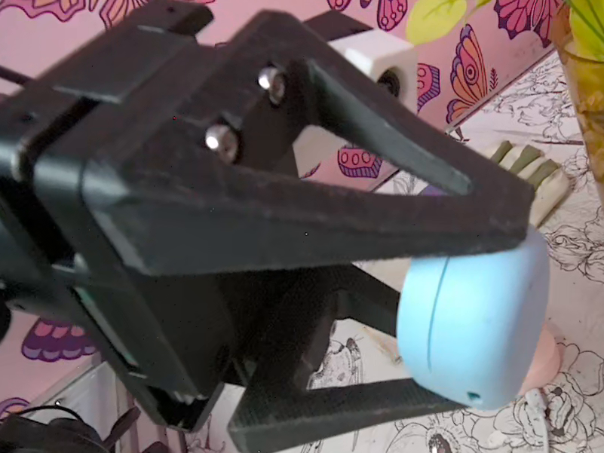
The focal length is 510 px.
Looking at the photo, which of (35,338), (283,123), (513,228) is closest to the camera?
(513,228)

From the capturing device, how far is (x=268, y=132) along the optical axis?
11.9 cm

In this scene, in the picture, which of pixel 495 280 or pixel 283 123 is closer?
pixel 495 280

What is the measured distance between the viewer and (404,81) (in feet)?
0.633

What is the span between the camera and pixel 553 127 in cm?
52.6

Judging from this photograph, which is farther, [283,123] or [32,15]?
[32,15]

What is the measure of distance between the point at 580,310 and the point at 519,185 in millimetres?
307

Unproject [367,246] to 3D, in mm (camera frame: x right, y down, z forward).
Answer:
(13, 4, 99)

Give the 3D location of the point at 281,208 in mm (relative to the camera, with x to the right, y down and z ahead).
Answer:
(-3, -3, 96)

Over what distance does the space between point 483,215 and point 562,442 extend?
0.272 m

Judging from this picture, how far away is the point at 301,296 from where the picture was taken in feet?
0.562

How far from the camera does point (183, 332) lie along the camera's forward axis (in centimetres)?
13.1

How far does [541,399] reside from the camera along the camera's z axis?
31.4 centimetres

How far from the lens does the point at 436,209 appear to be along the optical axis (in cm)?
9.8

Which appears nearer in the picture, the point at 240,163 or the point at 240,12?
the point at 240,163

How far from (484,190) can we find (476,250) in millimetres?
13

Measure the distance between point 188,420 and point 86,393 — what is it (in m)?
0.545

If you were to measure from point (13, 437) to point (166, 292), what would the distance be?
0.306 metres

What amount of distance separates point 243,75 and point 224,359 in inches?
2.87

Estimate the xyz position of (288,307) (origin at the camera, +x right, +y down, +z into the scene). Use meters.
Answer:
(-0.003, 0.025, 0.170)

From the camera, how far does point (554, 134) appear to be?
1.692ft

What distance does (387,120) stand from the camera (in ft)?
0.382

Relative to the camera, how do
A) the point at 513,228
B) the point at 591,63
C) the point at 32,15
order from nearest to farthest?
the point at 513,228, the point at 591,63, the point at 32,15
